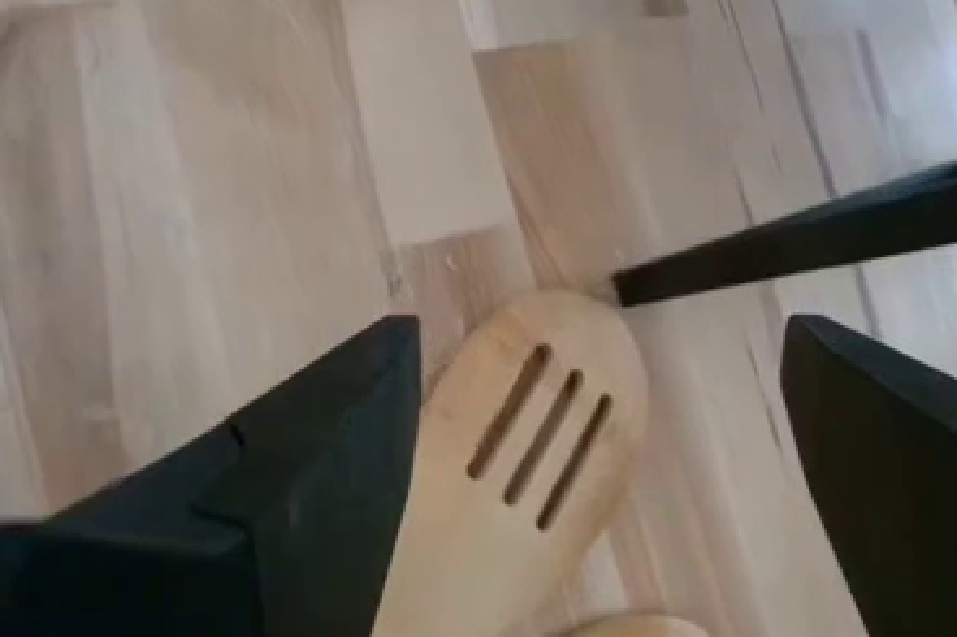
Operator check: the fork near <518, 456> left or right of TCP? left
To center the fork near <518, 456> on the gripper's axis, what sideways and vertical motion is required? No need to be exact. left by 2 cm / down by 9 cm
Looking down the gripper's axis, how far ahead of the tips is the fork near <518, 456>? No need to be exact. approximately 9 cm
